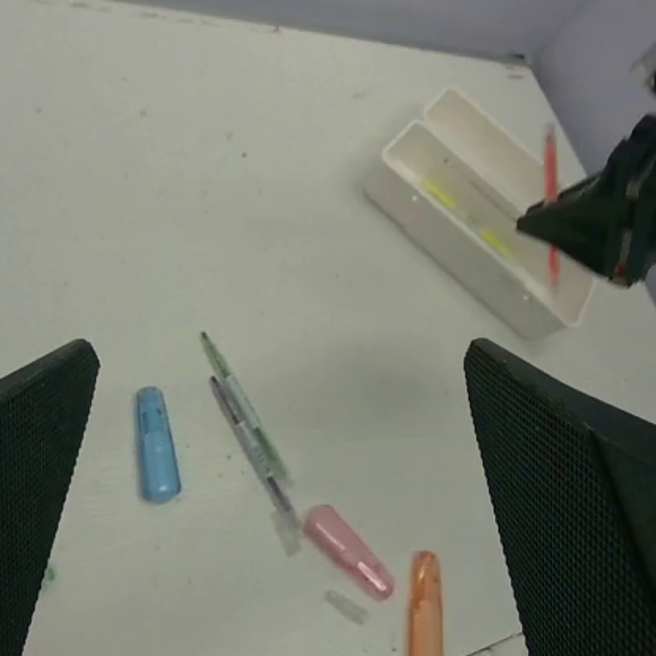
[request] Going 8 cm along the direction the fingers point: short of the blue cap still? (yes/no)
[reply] yes
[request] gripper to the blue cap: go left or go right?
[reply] left
